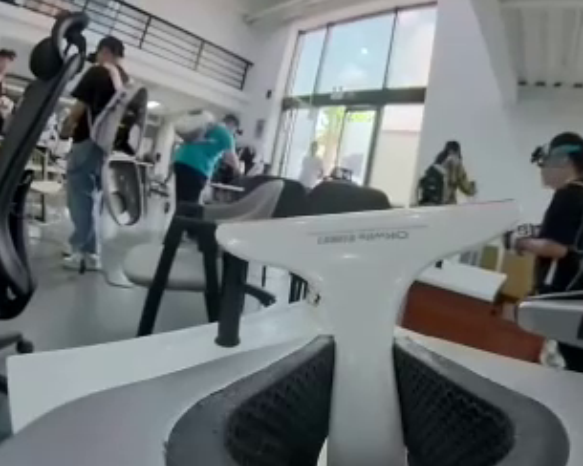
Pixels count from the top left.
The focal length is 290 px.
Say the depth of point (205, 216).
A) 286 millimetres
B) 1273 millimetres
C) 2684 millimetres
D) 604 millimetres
B
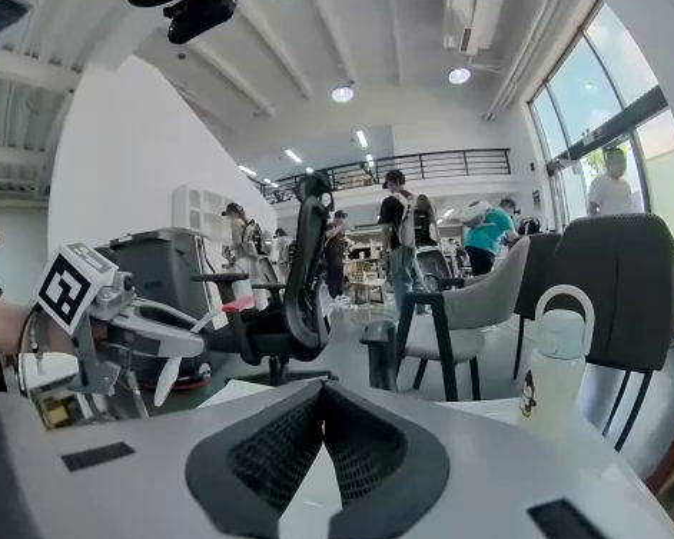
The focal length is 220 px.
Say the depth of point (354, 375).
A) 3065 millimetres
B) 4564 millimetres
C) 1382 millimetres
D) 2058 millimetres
C
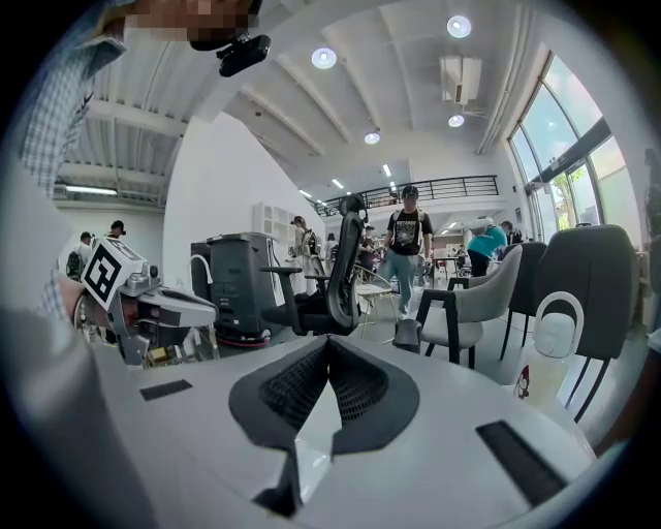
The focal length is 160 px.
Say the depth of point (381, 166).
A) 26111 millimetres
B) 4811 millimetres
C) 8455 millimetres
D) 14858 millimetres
B
